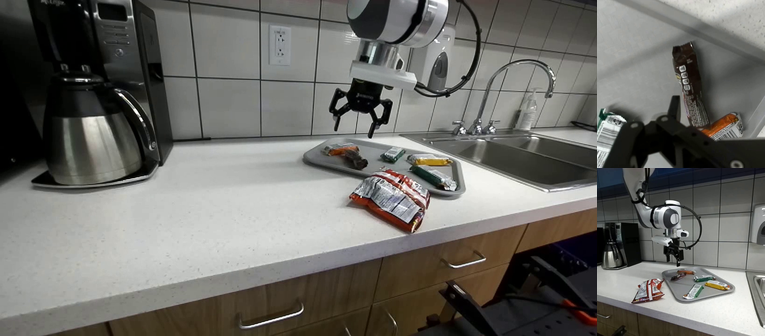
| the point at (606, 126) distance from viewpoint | 9.5 inches |
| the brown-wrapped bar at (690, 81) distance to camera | 9.0 inches |
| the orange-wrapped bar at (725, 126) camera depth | 10.3 inches |
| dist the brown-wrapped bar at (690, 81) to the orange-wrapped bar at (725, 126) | 3.7 inches |
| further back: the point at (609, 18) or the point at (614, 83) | the point at (614, 83) |
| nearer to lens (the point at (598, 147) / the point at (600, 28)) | the point at (600, 28) |
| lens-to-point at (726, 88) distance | 10.3 inches |
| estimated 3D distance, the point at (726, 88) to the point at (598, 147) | 8.0 inches |
